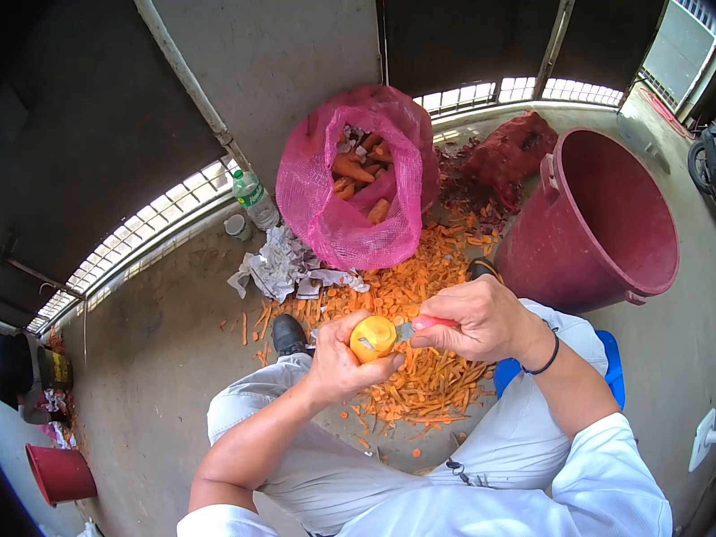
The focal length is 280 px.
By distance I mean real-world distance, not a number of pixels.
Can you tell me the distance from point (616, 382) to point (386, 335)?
679 millimetres

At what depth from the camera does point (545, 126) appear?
3.104 ft

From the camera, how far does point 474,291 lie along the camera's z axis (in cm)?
25.1

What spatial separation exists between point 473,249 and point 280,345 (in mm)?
737

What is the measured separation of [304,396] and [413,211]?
1.551 ft

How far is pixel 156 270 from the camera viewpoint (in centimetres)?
107.2

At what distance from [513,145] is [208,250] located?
1351mm

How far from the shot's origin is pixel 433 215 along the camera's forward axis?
0.99 m

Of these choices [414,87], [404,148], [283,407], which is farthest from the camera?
[414,87]

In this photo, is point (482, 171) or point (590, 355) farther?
point (482, 171)

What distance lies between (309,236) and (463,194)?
0.70 metres

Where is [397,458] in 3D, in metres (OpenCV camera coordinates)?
(0.117, 0.604, 0.719)

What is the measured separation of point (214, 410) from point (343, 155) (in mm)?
650

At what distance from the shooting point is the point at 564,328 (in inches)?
13.31

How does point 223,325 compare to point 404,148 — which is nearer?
point 404,148

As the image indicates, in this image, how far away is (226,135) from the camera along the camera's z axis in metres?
0.82

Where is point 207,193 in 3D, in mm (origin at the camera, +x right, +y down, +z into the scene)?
(-716, -355, 1132)

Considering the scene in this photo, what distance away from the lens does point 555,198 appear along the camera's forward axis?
43.7cm

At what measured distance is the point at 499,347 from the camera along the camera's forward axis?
0.24m

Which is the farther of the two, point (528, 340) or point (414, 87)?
point (414, 87)

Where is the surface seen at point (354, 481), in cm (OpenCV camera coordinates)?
(-1.2, 34.8, 35.0)

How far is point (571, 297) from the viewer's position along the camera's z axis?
0.52 meters

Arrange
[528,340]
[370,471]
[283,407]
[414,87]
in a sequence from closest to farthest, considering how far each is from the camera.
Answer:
[528,340]
[283,407]
[370,471]
[414,87]
